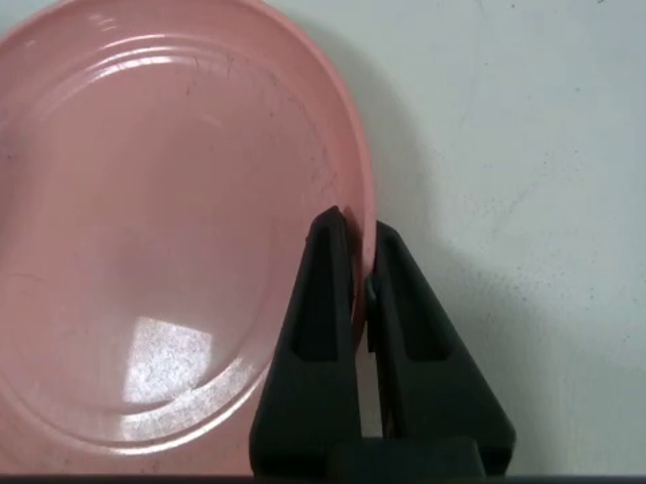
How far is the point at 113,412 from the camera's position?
151 millimetres

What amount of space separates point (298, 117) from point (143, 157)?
6.4 cm

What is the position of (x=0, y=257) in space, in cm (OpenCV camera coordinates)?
(-12.7, 0.6, 17.1)

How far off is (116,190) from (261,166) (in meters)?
0.061

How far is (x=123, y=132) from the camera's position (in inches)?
6.67

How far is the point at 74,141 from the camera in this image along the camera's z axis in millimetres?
173

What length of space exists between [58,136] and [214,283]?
9.1 cm

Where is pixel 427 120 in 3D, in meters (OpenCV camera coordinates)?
(0.036, -0.042, 0.151)

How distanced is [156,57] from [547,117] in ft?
0.472

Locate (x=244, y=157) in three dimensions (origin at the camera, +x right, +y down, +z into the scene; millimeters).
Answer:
(-28, -30, 155)

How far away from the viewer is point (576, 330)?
128 millimetres

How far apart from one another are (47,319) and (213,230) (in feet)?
0.239

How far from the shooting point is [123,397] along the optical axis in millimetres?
152

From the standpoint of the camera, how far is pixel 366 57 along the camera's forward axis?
160 millimetres

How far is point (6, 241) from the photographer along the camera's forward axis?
0.172 metres

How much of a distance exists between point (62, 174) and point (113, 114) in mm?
31

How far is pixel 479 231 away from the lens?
140mm

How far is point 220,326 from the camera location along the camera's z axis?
15.1cm
